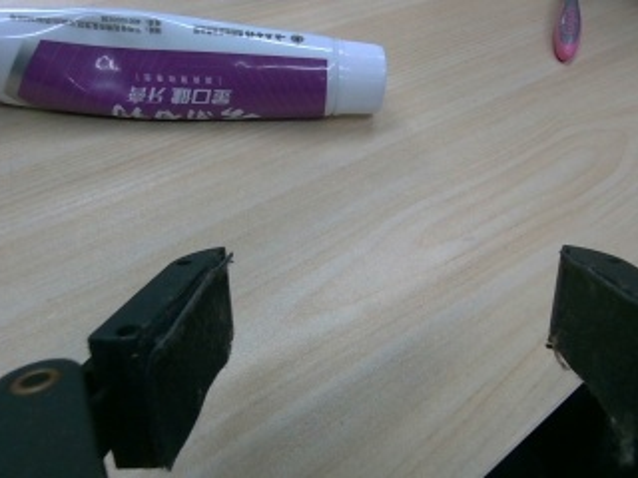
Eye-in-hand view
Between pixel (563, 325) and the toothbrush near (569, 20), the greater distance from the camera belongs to the toothbrush near (569, 20).
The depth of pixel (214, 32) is 16.0 centimetres.
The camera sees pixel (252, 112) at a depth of 17.1 centimetres.
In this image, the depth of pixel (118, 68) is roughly 16.1 centimetres.
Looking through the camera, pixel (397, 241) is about 15.1 centimetres away.
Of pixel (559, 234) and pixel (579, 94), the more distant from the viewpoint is pixel (579, 94).
